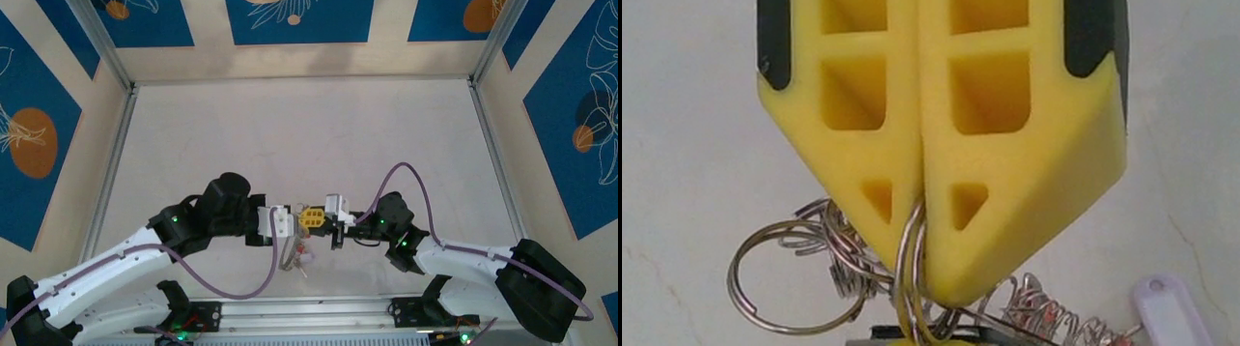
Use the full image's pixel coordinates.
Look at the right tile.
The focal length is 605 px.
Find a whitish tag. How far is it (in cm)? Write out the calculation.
Pixel: (1171, 321)
Endpoints: (1148, 335), (1198, 312)
Apparent size = √((1198 - 1148)² + (335 - 312)²) = 55 px
Physical size ≈ 2.3 cm
Distance from the camera = focal length · physical size / apparent size = 605 · 2.3 / 55 = 25.3 cm
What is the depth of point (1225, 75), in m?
0.29
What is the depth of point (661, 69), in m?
0.49
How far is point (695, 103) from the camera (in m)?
0.46
